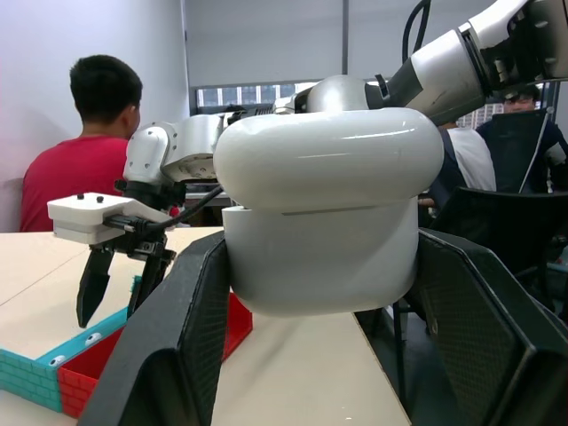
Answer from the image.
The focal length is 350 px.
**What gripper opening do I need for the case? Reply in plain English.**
I'd estimate 4.9 centimetres.

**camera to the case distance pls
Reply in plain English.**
It's roughly 8.1 centimetres from the lens.

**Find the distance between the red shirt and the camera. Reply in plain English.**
It's roughly 90.3 centimetres from the lens.

